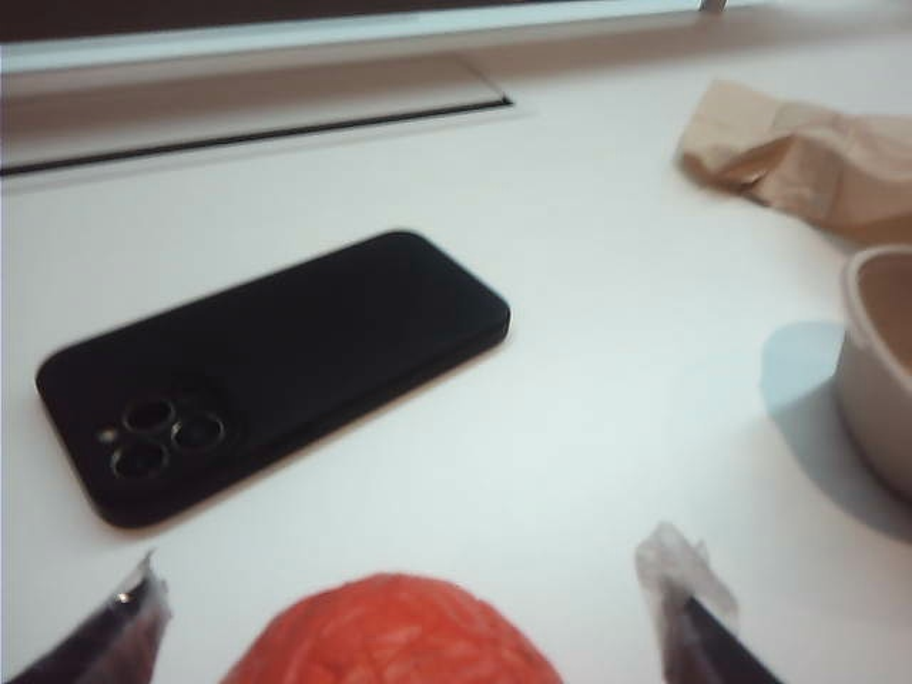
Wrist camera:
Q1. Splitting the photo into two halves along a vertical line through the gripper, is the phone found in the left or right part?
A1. left

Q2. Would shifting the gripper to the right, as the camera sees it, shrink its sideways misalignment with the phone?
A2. no

